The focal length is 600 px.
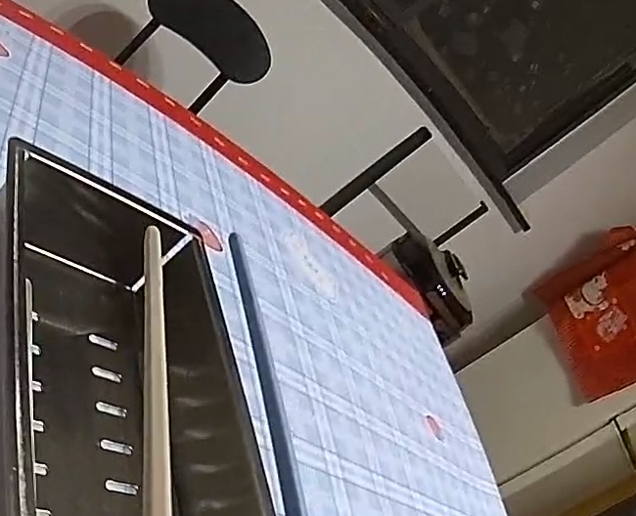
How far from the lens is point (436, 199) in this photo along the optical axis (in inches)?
65.23

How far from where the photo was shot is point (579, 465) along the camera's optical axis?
163.7 centimetres

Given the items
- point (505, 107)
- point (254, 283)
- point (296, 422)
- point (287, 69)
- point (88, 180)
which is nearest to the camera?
point (88, 180)

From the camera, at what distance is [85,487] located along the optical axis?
0.174 m

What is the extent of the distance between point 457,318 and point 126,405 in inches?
48.32

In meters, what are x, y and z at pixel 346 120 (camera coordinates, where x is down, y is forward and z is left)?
(-0.327, 1.421, -0.079)

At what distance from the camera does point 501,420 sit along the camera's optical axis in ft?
5.920

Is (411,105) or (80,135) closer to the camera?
(80,135)

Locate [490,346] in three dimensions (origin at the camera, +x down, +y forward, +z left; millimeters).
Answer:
(290, 2136, -639)

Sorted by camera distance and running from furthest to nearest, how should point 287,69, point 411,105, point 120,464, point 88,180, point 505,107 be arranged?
point 505,107 → point 411,105 → point 287,69 → point 88,180 → point 120,464

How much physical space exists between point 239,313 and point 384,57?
111.9 cm

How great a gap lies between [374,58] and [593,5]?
29.80 inches

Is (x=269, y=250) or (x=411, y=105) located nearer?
(x=269, y=250)

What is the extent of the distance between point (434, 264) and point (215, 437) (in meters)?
1.207

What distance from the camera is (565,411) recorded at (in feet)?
5.528

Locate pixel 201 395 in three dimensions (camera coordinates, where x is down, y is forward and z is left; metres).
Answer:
(0.051, 0.216, 0.043)

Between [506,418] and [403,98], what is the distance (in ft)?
3.312

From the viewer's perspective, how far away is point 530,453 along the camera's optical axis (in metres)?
1.685

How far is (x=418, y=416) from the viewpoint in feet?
1.580

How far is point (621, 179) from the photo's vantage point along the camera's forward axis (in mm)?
1773

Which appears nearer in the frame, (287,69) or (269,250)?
(269,250)

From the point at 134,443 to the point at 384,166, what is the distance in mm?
1377

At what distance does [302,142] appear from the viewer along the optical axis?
143.2cm
